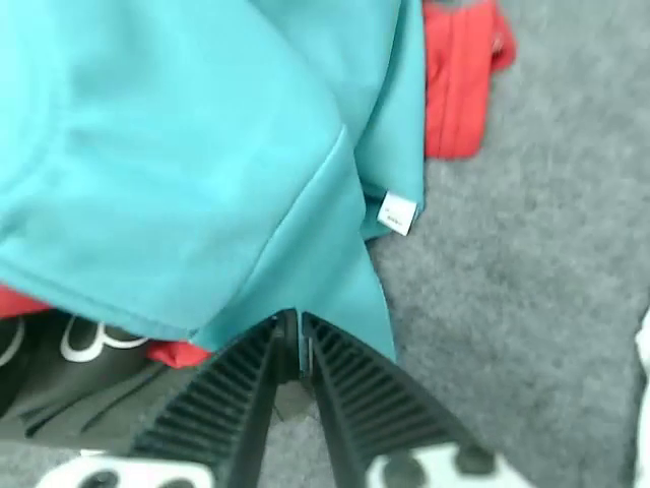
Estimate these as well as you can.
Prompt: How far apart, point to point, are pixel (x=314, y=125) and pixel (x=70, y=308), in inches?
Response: 2.9 in.

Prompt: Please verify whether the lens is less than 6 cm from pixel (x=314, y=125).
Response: No.

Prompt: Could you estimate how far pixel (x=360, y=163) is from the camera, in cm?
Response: 18.3 cm.

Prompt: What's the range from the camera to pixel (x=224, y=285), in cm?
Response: 10.8 cm.

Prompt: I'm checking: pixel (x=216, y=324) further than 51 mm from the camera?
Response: Yes.

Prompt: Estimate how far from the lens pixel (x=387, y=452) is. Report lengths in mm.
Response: 81 mm.

